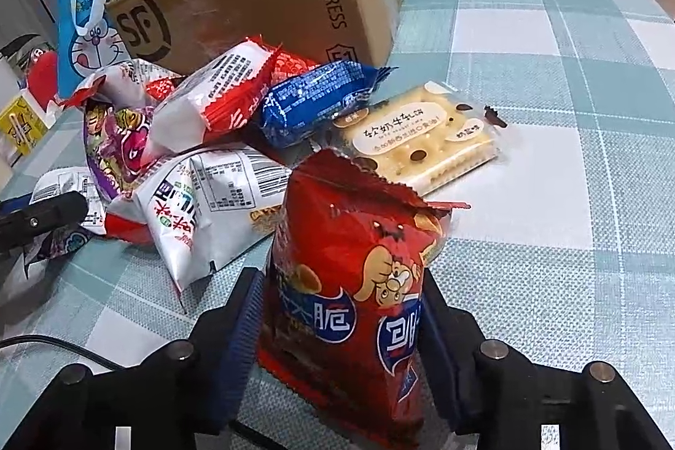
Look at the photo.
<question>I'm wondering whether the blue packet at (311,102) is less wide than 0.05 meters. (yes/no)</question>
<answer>Yes</answer>
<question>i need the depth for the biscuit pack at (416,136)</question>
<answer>Around 0.186 meters</answer>
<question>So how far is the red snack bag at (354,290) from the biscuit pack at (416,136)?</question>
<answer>Around 0.115 meters</answer>
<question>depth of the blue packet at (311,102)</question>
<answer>Around 0.189 meters</answer>
